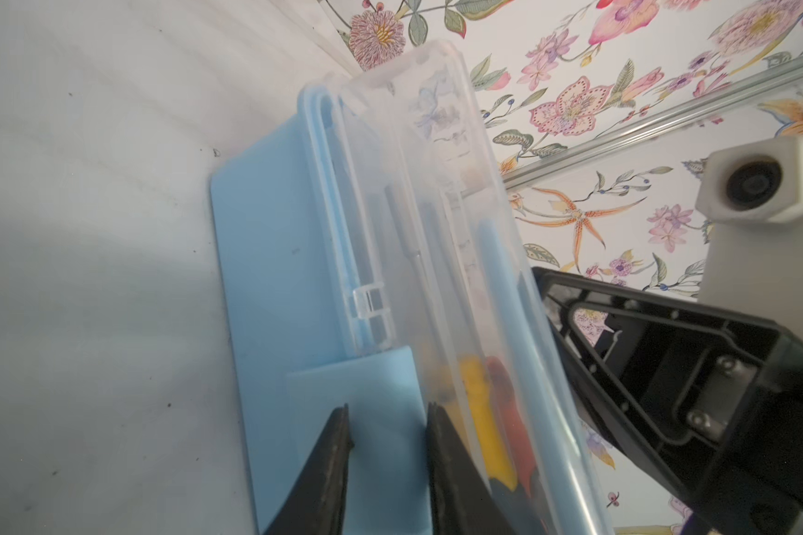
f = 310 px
**Question:** Measured only along the gripper's pointing direction, how far away from the fingertips is the case at (258, 268)?
[1] 0.027 m [2] 0.013 m [3] 0.006 m [4] 0.057 m
**Answer:** 4

**Question:** How much do the fingers need to go left or right to get in line with the case at (258, 268)?
[1] left: 0.056 m [2] right: 0.056 m
**Answer:** 1

**Question:** What vertical jog, in the gripper's frame, puts the fingertips in line with the case at (258, 268)?
[1] down: 0.020 m [2] up: 0.020 m
**Answer:** 2

